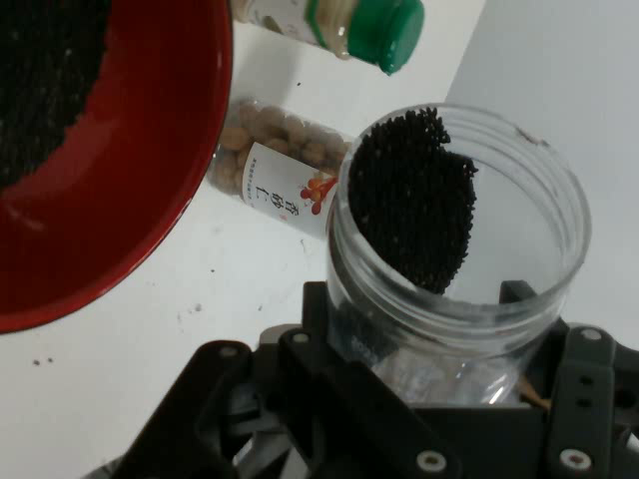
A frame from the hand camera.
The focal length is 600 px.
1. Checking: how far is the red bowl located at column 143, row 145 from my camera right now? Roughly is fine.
26 centimeters.
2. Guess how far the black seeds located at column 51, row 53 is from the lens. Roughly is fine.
23 centimeters.
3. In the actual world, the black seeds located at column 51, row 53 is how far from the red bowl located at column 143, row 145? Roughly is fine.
5 centimeters.
